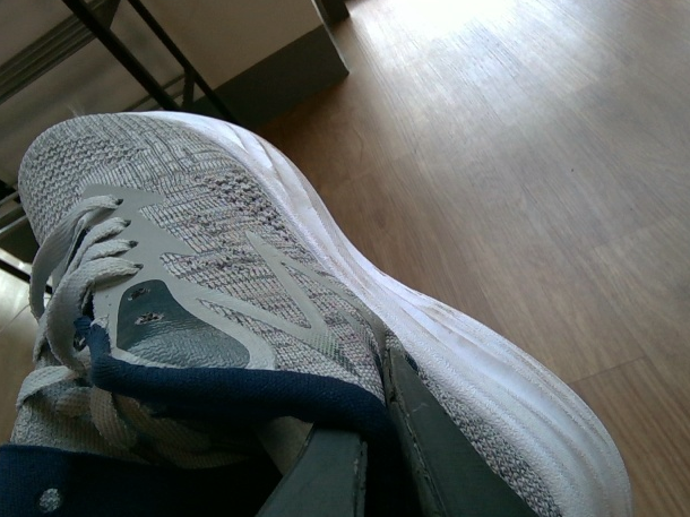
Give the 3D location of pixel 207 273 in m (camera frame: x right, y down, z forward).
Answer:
(-0.031, 0.003, 0.100)

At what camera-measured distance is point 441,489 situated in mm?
60

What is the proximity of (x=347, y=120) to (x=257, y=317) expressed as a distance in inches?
34.78

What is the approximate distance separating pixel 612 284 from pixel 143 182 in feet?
1.765

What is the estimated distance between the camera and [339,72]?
1074 millimetres

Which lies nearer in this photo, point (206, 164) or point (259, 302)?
point (259, 302)

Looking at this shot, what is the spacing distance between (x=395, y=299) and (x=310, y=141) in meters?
0.836

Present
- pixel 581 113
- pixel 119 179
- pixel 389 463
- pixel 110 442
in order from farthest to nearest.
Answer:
pixel 581 113, pixel 119 179, pixel 110 442, pixel 389 463

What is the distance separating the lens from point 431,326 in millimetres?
145

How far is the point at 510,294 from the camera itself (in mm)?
565

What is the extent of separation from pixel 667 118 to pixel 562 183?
6.61 inches

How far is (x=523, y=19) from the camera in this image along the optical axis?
2.840 feet

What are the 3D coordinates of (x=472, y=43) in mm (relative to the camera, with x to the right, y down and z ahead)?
(251, -424, 890)

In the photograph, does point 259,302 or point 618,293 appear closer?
point 259,302

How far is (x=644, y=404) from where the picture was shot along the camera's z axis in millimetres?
452

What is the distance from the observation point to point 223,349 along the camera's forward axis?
0.256 ft

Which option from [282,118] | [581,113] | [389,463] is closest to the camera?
[389,463]

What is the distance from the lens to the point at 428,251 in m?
0.645

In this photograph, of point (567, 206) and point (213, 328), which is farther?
point (567, 206)

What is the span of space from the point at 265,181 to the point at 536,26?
0.880 m

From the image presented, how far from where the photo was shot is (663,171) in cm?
57.8

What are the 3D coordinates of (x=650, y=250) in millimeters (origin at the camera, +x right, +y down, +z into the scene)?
(359, -9, 529)

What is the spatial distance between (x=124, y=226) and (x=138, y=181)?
28 mm
